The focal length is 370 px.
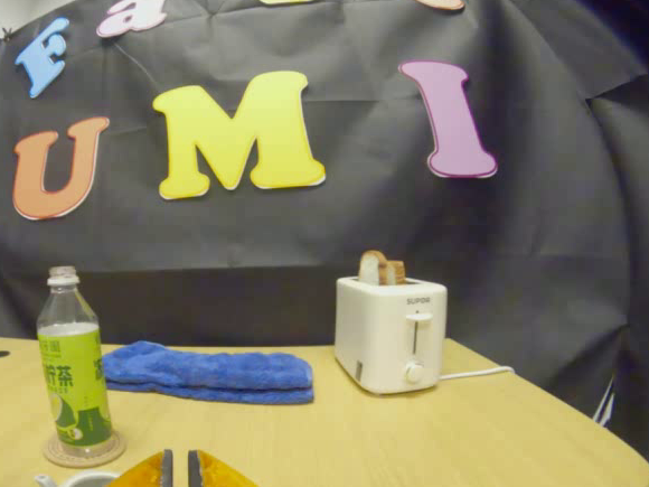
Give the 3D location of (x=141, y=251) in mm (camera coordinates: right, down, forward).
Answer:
(-385, 12, 691)

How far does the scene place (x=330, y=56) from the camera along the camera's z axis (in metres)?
0.764

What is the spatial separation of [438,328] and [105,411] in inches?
16.49

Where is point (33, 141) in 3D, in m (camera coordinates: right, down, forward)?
(-0.780, -0.383, 0.744)

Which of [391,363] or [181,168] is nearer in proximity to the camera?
[391,363]

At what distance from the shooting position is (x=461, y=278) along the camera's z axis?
0.702m

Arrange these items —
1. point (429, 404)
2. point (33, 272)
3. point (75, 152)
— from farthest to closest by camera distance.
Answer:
point (75, 152) > point (33, 272) > point (429, 404)

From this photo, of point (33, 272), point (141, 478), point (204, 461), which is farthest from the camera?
point (33, 272)

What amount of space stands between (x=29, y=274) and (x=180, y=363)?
0.566m

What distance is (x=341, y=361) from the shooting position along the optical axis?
57.9 cm

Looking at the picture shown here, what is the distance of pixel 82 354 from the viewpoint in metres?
0.245

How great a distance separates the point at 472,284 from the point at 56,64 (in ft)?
4.425

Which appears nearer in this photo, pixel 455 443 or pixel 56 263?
pixel 455 443

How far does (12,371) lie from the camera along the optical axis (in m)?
0.419

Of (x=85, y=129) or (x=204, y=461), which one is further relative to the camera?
(x=85, y=129)

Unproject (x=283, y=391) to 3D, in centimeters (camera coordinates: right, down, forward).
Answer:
(-4.4, 22.1, 44.1)

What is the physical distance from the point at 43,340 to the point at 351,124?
0.701m

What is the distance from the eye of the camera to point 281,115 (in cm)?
74.2

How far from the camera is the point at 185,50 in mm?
783

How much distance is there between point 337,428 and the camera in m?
0.358

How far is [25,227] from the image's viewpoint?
0.689 m

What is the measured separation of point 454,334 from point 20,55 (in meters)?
1.673

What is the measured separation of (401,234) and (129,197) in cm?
58.7
